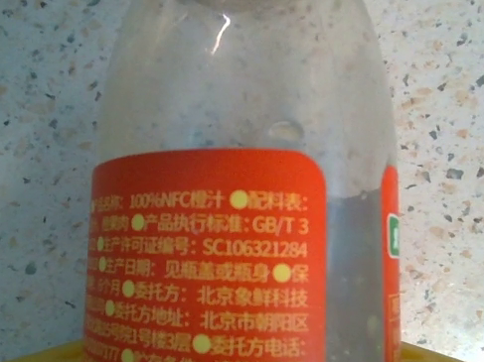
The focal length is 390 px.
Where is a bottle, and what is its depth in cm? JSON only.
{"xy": [242, 330], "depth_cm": 5.3}
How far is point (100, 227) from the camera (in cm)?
6.3
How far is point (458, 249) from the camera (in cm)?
10.9
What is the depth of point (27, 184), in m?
0.106
